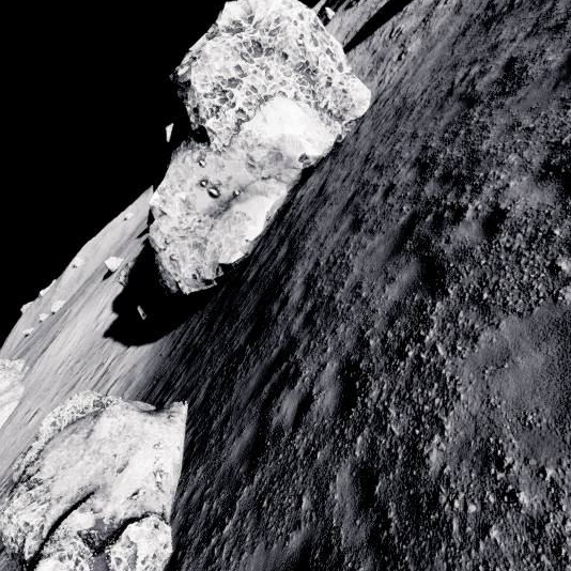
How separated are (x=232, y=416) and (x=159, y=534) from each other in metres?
2.33

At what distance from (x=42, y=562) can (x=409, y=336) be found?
230 inches

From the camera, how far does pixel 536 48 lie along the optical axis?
719cm

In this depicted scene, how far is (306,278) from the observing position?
9357mm

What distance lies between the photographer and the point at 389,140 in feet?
36.4

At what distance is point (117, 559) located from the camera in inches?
213

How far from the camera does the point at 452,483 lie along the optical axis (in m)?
3.07

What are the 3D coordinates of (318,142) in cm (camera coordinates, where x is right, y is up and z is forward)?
(139, 603, 1409)

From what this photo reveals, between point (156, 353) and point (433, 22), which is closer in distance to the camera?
point (433, 22)

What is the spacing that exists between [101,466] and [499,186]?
29.5 feet

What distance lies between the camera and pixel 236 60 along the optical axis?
44.0 ft

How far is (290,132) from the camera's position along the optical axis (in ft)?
44.5

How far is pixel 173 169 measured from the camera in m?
15.7

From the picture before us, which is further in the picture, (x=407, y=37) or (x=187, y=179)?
(x=407, y=37)

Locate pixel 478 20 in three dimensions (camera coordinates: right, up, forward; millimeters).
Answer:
(7206, 9886, 11885)

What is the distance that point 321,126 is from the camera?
14602 mm

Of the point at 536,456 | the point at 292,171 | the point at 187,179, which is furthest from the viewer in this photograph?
the point at 187,179

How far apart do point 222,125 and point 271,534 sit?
13.7 meters

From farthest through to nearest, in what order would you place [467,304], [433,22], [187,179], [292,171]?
1. [433,22]
2. [187,179]
3. [292,171]
4. [467,304]

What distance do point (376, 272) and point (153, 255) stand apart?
1417cm

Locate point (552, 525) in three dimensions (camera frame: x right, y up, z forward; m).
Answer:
(1.88, -1.69, 2.36)

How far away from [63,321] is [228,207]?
159 feet

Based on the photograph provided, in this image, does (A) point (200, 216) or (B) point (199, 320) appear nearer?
(A) point (200, 216)
